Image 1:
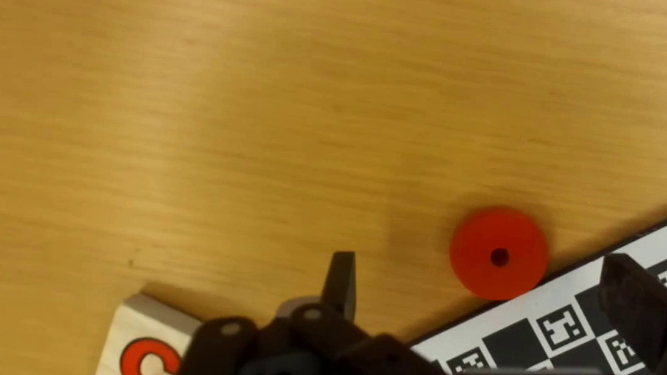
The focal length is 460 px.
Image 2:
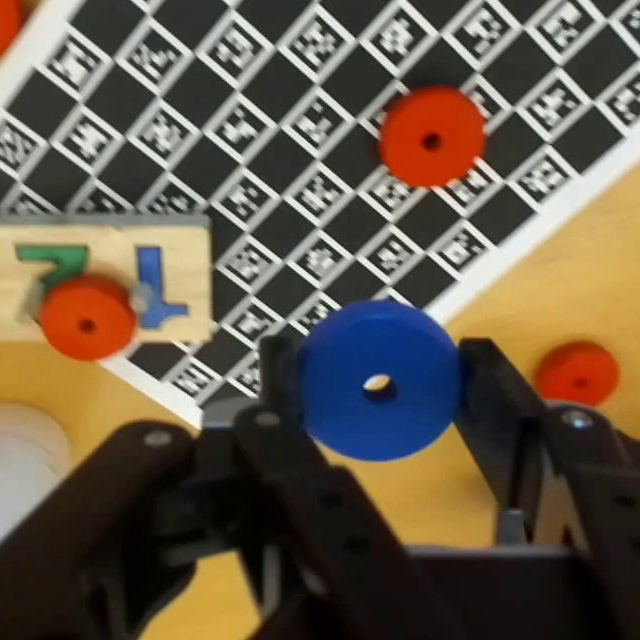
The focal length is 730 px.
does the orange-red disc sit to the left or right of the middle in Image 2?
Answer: left
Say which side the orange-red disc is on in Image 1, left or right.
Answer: right
